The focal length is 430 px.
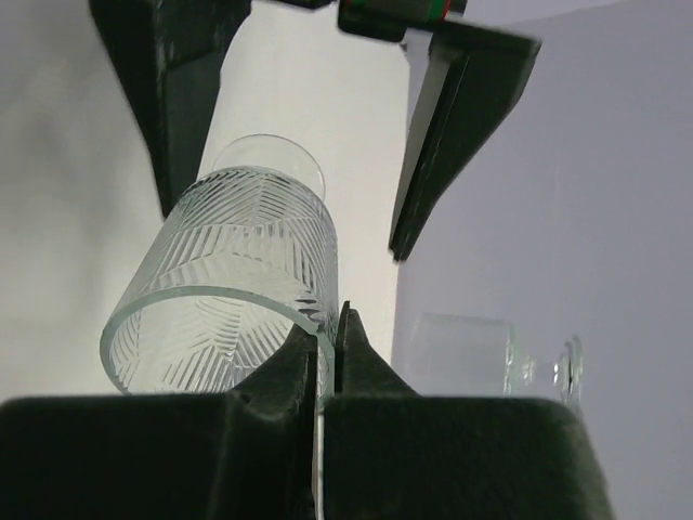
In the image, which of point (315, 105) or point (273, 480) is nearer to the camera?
point (273, 480)

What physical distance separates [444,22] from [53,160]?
18.6 cm

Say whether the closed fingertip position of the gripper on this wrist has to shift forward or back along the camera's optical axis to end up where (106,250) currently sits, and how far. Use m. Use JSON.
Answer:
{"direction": "forward", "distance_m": 0.077}

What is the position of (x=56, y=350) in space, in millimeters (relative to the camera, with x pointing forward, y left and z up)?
(204, 142, -43)

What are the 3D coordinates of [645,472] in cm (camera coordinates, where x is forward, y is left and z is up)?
(54.7, -38.6, -27.4)

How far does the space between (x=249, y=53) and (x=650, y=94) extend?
57.8 centimetres

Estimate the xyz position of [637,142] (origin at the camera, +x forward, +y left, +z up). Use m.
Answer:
(0.599, -0.410, 0.171)

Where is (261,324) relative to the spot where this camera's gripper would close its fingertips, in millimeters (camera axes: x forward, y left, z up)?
(19, 29, -5)

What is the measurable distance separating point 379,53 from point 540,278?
15.80 inches

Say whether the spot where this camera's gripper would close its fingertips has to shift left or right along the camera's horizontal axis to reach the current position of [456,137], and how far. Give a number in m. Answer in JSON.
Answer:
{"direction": "right", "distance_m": 0.042}

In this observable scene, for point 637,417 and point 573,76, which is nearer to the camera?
point 637,417

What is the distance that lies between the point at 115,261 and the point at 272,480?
0.708ft

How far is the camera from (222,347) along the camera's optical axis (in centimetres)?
16.1

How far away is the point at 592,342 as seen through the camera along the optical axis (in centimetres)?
59.1

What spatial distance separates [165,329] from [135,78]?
0.083 m

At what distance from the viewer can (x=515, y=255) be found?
0.648 meters

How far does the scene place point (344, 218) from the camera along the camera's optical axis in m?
0.509

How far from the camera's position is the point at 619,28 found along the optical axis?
625 millimetres

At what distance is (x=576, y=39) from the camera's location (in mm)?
648

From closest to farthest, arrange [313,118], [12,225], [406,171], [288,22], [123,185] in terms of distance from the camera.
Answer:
[406,171], [12,225], [123,185], [288,22], [313,118]

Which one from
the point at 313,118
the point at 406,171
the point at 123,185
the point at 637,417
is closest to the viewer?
the point at 406,171

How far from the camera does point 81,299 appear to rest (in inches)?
8.45

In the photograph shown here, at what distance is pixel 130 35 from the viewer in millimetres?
129

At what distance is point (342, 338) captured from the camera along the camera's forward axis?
0.371 ft

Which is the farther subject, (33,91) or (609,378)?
(609,378)

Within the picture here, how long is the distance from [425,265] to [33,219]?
0.581 metres

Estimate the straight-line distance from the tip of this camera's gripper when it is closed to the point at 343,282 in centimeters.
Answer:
36.3
